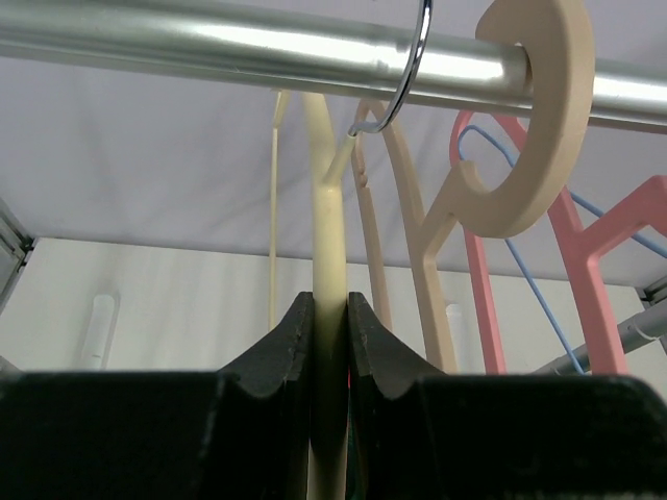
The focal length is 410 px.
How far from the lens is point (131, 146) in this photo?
506 mm

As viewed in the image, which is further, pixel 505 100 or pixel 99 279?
pixel 99 279

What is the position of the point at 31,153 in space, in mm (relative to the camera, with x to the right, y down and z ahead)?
(-390, -120, 516)

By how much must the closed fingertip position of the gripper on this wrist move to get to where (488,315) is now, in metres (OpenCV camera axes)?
(0.118, 0.034, 0.158)

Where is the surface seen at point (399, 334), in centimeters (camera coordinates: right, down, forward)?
(10.4, 14.2, 66.2)

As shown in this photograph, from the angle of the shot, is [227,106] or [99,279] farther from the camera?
[99,279]

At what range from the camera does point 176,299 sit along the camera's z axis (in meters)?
0.632

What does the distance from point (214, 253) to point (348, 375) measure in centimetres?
61.1

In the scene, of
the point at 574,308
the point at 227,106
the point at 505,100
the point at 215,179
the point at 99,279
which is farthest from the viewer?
the point at 574,308

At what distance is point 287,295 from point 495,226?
55.8 cm

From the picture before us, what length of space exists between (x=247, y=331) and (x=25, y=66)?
420mm

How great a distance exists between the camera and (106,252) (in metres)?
0.658

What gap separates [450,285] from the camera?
0.727m

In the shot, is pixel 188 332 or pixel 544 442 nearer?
pixel 544 442

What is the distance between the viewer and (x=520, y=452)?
0.030 metres

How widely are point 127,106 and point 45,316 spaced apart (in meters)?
0.348

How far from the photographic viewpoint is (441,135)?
1.629 feet

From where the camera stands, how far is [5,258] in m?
0.632

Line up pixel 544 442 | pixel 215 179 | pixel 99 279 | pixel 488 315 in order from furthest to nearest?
pixel 99 279, pixel 215 179, pixel 488 315, pixel 544 442

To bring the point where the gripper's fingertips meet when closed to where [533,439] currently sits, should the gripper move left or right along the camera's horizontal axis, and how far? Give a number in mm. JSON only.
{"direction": "right", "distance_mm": 17}

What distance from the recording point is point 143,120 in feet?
1.551

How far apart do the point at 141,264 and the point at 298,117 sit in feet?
1.229

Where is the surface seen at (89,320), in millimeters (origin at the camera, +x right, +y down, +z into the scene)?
(-364, 108, 591)

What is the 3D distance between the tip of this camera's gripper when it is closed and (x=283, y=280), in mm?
543

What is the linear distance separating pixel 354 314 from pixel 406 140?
16.67 inches

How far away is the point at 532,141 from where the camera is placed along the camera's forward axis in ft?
0.377

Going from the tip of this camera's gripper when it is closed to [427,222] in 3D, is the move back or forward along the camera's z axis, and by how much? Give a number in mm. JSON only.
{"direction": "forward", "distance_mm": 42}
